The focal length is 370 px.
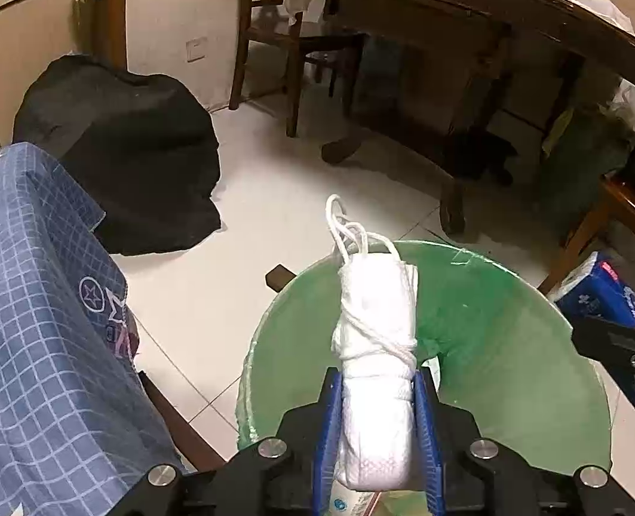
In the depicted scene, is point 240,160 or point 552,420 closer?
point 552,420

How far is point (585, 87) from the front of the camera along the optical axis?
113.1cm

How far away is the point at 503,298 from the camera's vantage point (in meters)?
0.27

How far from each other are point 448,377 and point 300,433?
29.1 centimetres

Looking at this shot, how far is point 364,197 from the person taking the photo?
116.4cm

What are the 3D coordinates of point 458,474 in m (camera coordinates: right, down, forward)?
(0.029, 0.046, 0.064)

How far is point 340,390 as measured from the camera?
10.6 cm

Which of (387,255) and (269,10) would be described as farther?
(269,10)

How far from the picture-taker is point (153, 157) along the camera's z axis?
1.01 metres

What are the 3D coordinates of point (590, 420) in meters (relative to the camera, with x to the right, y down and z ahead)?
(0.186, 0.112, 0.184)

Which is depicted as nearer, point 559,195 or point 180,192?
point 180,192

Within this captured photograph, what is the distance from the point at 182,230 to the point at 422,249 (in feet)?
2.67

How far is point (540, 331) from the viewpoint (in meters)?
0.24

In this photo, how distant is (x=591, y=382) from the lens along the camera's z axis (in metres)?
0.20

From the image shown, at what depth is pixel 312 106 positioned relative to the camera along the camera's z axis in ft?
5.48

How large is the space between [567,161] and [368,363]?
4.647 ft

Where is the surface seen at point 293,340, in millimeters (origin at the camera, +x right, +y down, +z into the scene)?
(-17, 54, 240)

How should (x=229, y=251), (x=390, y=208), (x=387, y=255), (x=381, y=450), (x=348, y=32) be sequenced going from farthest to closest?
(x=348, y=32) → (x=390, y=208) → (x=229, y=251) → (x=387, y=255) → (x=381, y=450)

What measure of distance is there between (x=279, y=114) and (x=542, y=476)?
1.69 metres

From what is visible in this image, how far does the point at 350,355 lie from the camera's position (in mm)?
111

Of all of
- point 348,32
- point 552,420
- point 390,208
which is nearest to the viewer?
point 552,420

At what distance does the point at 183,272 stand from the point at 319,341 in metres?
0.72

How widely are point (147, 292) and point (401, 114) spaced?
3.184 feet
